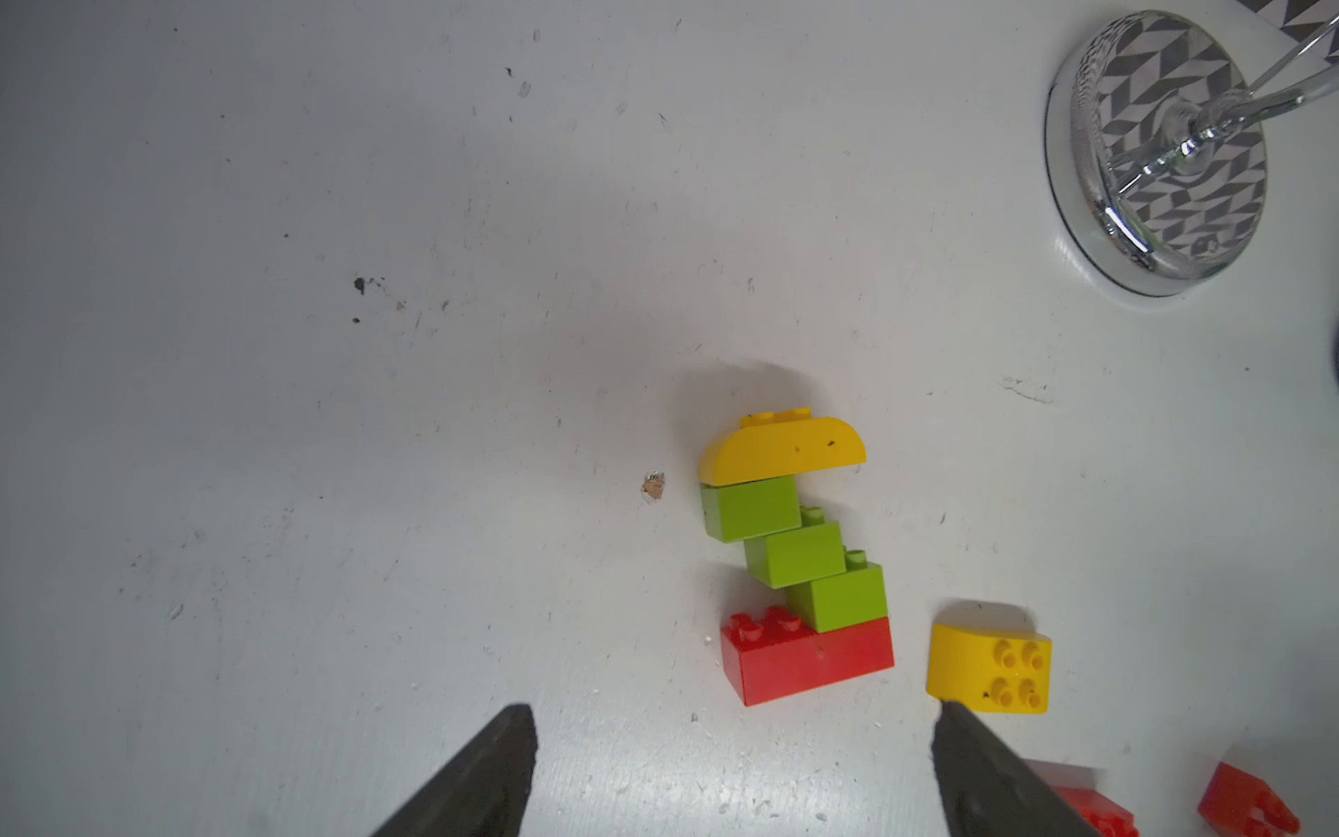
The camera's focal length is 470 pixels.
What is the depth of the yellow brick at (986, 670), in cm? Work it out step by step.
True size ≈ 5.6 cm
Edges: (929, 665), (1049, 676)
Size in the image = √((1049 - 929)² + (676 - 665)²) = 121 px
Distance = focal length · true size / size in the image = 470 · 5.6 / 121 = 21.8 cm
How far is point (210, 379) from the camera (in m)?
0.167
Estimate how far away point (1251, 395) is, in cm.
29.8
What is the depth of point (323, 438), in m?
0.174
